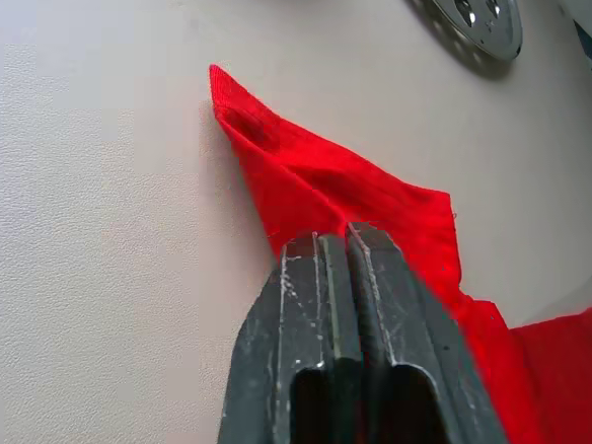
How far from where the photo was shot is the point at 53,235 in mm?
103

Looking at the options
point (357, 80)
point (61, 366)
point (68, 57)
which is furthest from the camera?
point (357, 80)

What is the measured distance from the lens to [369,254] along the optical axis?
0.071 m

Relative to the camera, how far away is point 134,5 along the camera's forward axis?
14.0 centimetres

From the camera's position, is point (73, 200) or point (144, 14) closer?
point (73, 200)

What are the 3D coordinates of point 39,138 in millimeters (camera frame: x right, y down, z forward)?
(-71, -23, 109)

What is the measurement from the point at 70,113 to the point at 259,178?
0.059 metres

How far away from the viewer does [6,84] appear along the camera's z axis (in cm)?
10.9

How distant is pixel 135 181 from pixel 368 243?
0.259 ft

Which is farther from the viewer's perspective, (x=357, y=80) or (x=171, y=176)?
(x=357, y=80)

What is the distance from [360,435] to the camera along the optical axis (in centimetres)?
6.1

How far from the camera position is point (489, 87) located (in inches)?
11.67

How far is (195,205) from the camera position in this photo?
0.128 meters

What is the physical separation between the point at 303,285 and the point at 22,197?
3.22 inches

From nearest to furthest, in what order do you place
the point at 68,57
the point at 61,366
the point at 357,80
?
the point at 61,366
the point at 68,57
the point at 357,80

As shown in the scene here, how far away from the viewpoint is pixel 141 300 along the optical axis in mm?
109

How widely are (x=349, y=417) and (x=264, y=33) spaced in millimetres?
163

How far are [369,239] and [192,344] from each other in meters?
0.065

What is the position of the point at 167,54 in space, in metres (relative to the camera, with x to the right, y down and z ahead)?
(-0.046, -0.060, 0.142)

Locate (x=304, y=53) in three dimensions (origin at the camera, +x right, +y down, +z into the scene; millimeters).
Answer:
(4, -80, 188)

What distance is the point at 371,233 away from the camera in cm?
7.8

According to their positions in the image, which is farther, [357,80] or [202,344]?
[357,80]

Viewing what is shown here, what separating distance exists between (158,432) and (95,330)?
30 millimetres
